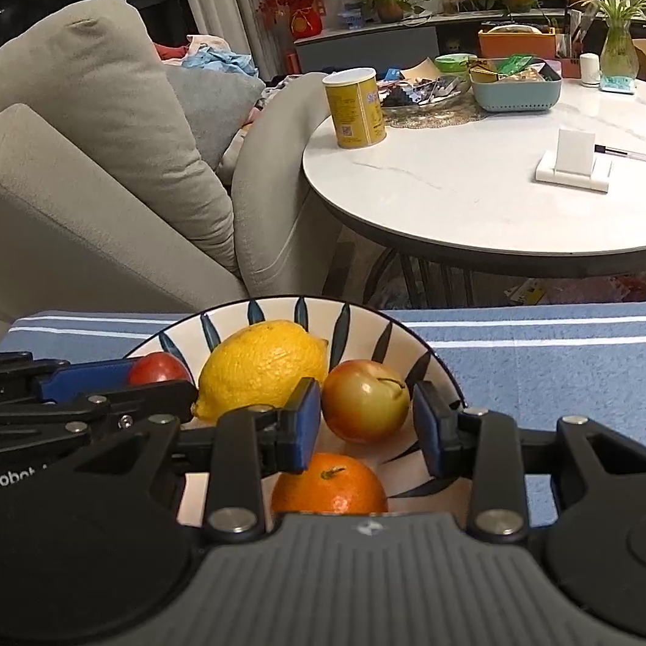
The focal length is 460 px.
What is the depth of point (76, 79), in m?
0.32
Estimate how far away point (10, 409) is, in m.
0.11
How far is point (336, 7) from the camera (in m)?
1.99
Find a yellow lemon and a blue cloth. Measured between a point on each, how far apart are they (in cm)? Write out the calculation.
Yellow lemon: at (257, 366), depth: about 17.1 cm
Blue cloth: at (227, 60), depth: about 86.4 cm
Gap in the image plane: about 56.6 cm
Depth gap = 86.4 - 17.1 = 69.3 cm
Straight-line distance = sqrt(gap in the image plane^2 + depth gap^2) = sqrt(56.6^2 + 69.3^2) = 89.5 cm
